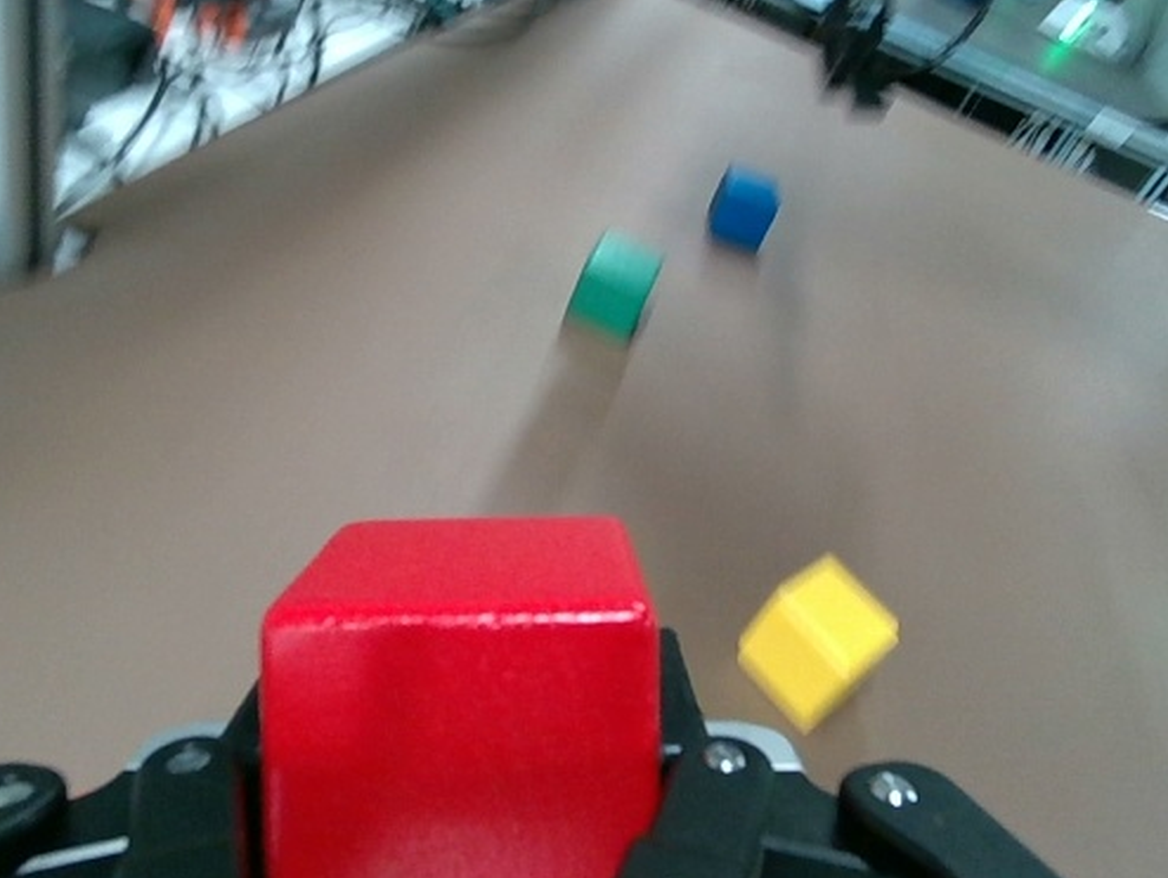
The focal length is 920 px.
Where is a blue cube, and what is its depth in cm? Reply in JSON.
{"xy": [748, 202], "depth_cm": 82.5}
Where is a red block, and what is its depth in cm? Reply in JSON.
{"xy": [464, 668], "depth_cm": 10.8}
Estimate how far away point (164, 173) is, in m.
0.665
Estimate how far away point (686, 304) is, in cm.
75.1
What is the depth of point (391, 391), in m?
0.558
